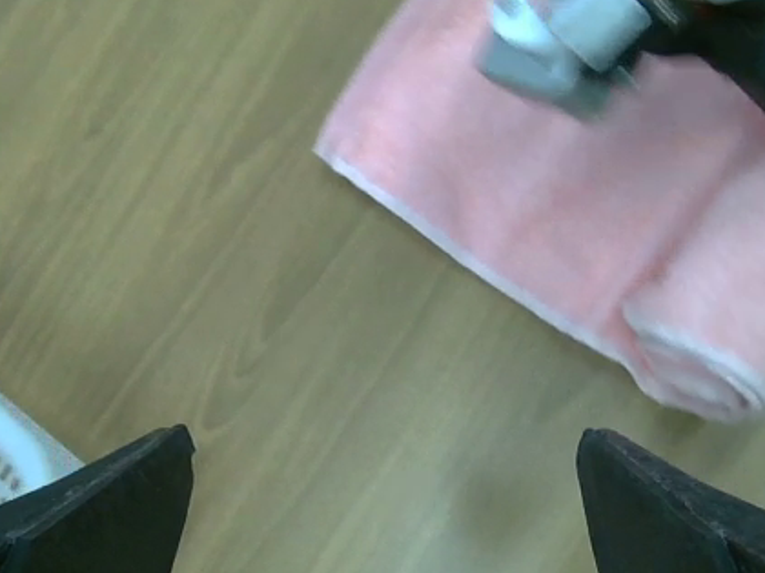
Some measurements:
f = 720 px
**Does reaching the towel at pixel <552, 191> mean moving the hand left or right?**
right

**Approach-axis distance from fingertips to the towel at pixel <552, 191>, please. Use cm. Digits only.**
20.7

